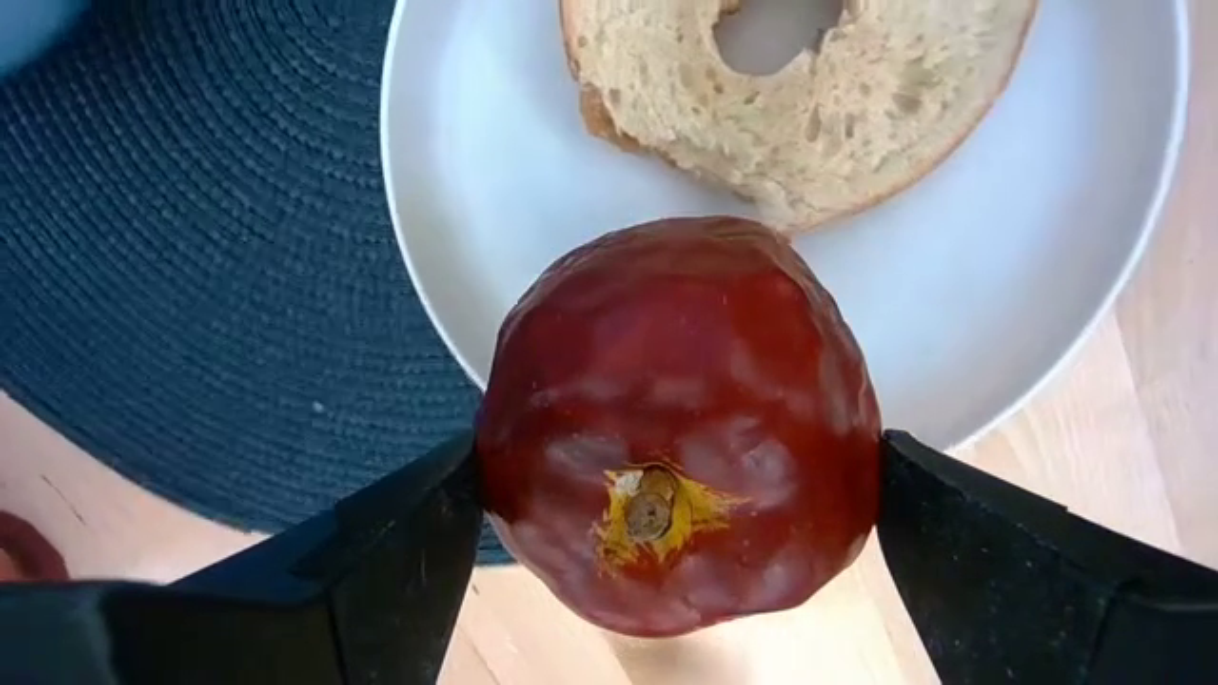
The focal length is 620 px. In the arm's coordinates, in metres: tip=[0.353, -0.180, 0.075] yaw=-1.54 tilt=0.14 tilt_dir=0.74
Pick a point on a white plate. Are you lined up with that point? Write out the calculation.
White plate: at (1030, 286)
Spot straight below the gripper: (671, 457)
Gap right in the image ≈ 0.094 m
Gap up in the image ≈ 0.022 m
Image right, in the arm's axes = (cos(yaw), sin(yaw)) = (cos(-1.54), sin(-1.54)) = (0.031, -1.000)
Image up, in the arm's axes = (-sin(yaw), cos(yaw)) = (1.000, 0.031)
Move = gap right × image right + gap up × image up = 0.094 × (0.031, -1.000) + 0.022 × (1.000, 0.031) = (0.025, -0.093) m
New position = tip + move = (0.353, -0.180) + (0.025, -0.093) = (0.378, -0.273) m
Distance to move = √(0.025² + (-0.093)²) = 0.096 m
Lined up (within 0.02 m)? 0.096 ≥ 0.02, so no
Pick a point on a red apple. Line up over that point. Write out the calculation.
Red apple: at (678, 419)
Spot straight below the gripper: (671, 457)
Gap right in the image ≈ 0.001 m
Gap up in the image ≈ 0.015 m
Image right, in the arm's axes = (cos(yaw), sin(yaw)) = (cos(-1.54), sin(-1.54)) = (0.031, -1.000)
Image up, in the arm's axes = (-sin(yaw), cos(yaw)) = (1.000, 0.031)
Move = gap right × image right + gap up × image up = 0.001 × (0.031, -1.000) + 0.015 × (1.000, 0.031) = (0.015, -0.001) m
New position = tip + move = (0.353, -0.180) + (0.015, -0.001) = (0.368, -0.181) m
Distance to move = √(0.015² + (-0.001)²) = 0.015 m
Lined up before the move (within 0.02 m)? 0.015 < 0.02, so yes
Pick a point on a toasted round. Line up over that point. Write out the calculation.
Toasted round: at (819, 96)
Spot straight below the gripper: (671, 457)
Gap right in the image ≈ 0.032 m
Gap up in the image ≈ 0.067 m
Image right, in the arm's axes = (cos(yaw), sin(yaw)) = (cos(-1.54), sin(-1.54)) = (0.031, -1.000)
Image up, in the arm's axes = (-sin(yaw), cos(yaw)) = (1.000, 0.031)
Move = gap right × image right + gap up × image up = 0.032 × (0.031, -1.000) + 0.067 × (1.000, 0.031) = (0.068, -0.030) m
New position = tip + move = (0.353, -0.180) + (0.068, -0.030) = (0.421, -0.210) m
Distance to move = √(0.068² + (-0.030)²) = 0.074 m
Lined up before the move (within 0.02 m)? 0.074 ≥ 0.02, so no
